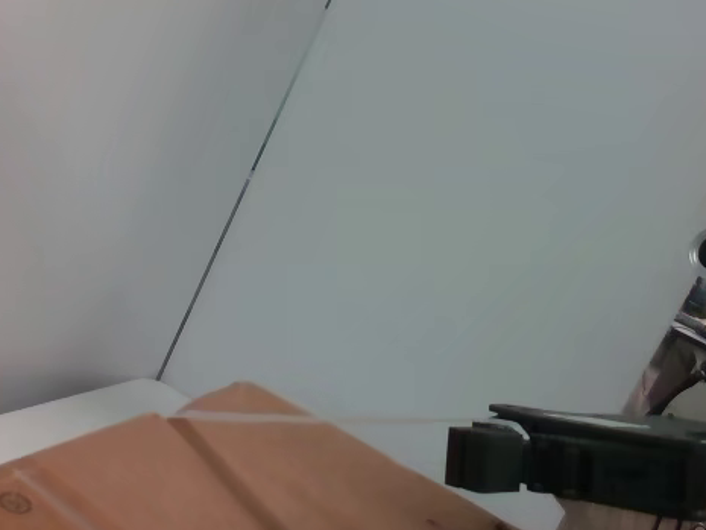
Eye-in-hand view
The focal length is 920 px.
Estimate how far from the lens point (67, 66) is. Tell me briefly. The depth of point (67, 66) is 67.3 cm.
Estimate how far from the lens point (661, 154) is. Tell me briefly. The depth of point (661, 154) is 71.2 cm.
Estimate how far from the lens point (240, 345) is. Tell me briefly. The depth of point (240, 345) is 90.0 cm.
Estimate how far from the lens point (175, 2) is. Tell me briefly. The depth of point (175, 2) is 72.0 cm.
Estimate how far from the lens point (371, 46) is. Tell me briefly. The depth of point (371, 46) is 81.9 cm.
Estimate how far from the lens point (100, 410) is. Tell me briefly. The depth of point (100, 410) is 83.6 cm.
